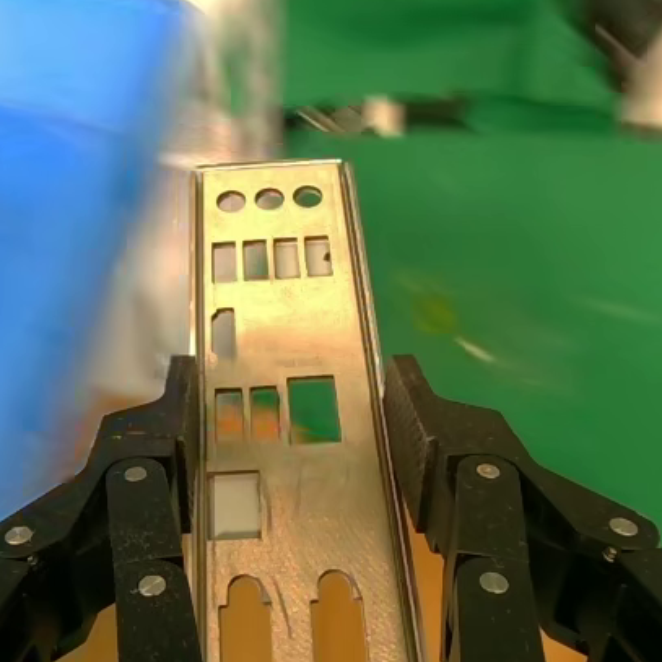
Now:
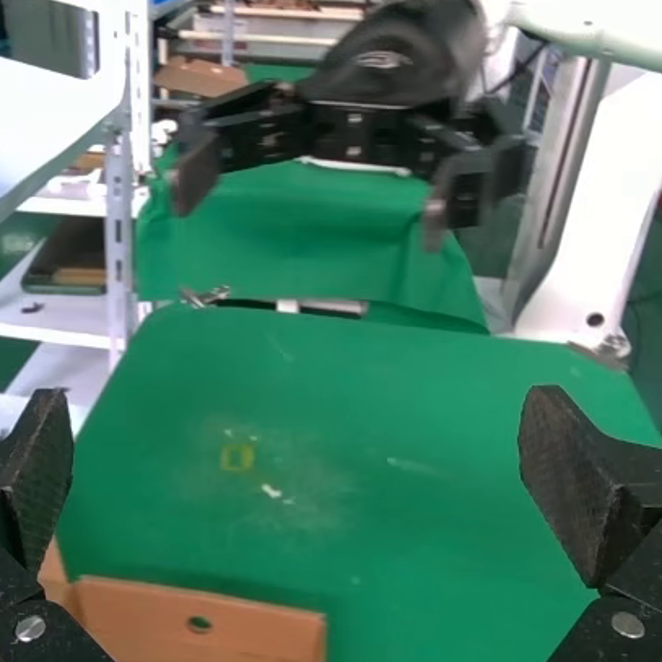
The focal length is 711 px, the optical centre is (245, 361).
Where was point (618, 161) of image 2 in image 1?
out of view
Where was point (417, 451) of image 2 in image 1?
[621, 291]
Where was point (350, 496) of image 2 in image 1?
[560, 350]
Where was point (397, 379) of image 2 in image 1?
[580, 206]
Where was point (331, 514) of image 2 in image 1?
[544, 373]
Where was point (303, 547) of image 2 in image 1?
[524, 412]
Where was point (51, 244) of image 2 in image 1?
hidden
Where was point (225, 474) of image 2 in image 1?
[420, 335]
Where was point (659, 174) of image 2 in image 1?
out of view
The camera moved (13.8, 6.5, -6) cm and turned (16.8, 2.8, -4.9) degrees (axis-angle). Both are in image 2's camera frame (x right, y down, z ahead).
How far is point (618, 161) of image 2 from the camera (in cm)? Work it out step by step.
Match in image 1: out of view, so can't triangulate
Depth ~ 170.9 cm
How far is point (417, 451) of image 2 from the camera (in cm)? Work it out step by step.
Match in image 1: (621, 291)
Lens distortion: small
Without the rotation = (621, 291) rotated by (-16.8, -2.8, 4.9) degrees = (580, 532)
Disparity in x = 580 - 417 = 163 px
Pixels from centre = 580 - 245 = 335 px
Depth = (focal length * move right - pixels from centre * move ahead) / disparity = (711 * 13.8 - 335 * (-6)) / 163 = (9811.8 - (-2010)) / 163 = 11821.8 / 163 = 72.5 cm
